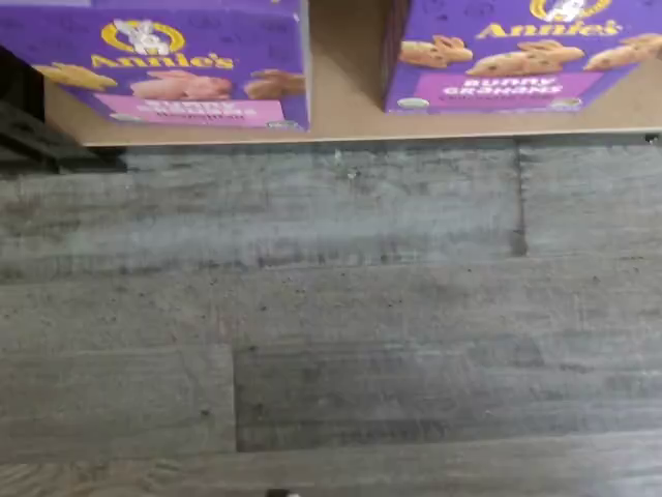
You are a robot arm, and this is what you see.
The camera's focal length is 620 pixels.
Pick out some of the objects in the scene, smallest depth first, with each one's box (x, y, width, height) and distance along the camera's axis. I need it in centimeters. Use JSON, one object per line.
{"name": "purple cracker box", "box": [0, 0, 311, 129], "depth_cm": 30.0}
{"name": "purple cracker box", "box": [384, 0, 278, 114], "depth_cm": 33.2}
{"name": "wooden shelf", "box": [46, 0, 616, 146], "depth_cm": 44.4}

